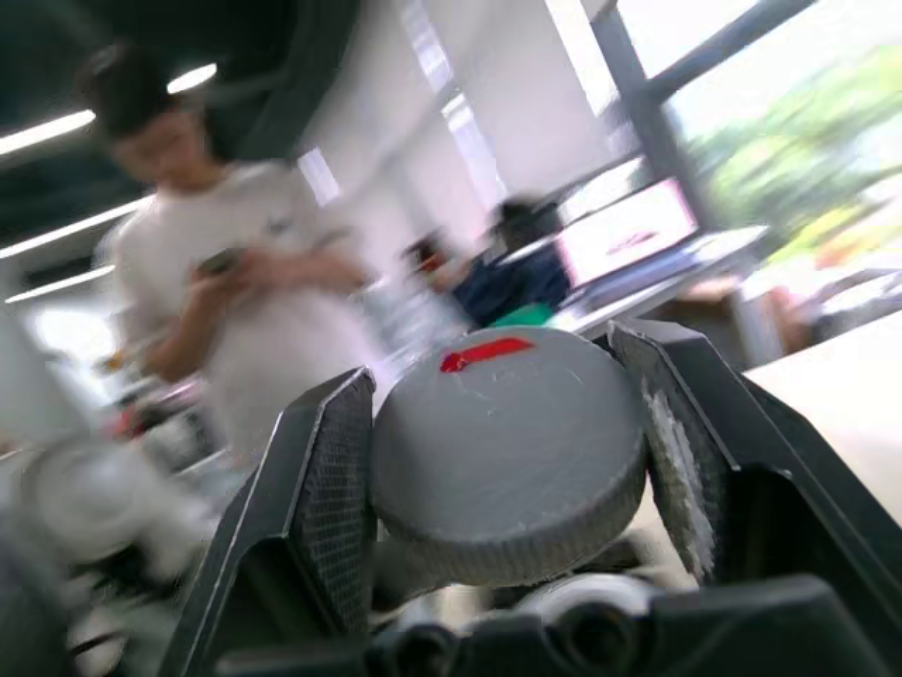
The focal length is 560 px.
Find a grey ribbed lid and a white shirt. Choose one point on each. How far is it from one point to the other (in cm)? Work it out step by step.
Grey ribbed lid: pixel (509, 461), depth ≈ 8.8 cm
White shirt: pixel (286, 342), depth ≈ 104.8 cm
Offset in the image plane ≈ 30.7 cm
Depth offset = 104.8 − 8.8 = 96.0 cm
Straight-line distance = √(offset in the image plane² + depth offset²) = √(30.7² + 96.0²) = 100.8 cm
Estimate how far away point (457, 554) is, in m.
0.080
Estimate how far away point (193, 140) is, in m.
1.044
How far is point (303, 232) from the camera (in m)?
1.134
